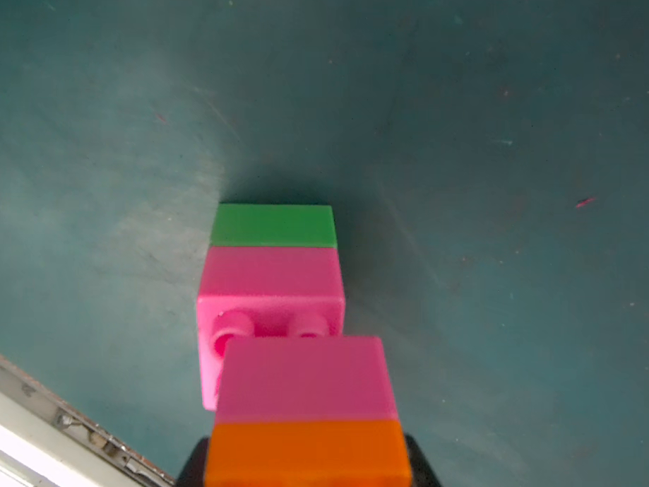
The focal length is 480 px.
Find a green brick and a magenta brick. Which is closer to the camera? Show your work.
Green brick: pixel (299, 226), depth ≈ 12.4 cm
Magenta brick: pixel (265, 290), depth ≈ 10.2 cm
Compare the depths: 10.2 < 12.4
Closer to the camera: magenta brick
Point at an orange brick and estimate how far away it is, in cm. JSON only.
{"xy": [308, 485], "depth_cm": 6.8}
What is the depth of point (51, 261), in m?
0.141
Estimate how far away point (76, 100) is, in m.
0.122
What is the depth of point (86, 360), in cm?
15.8
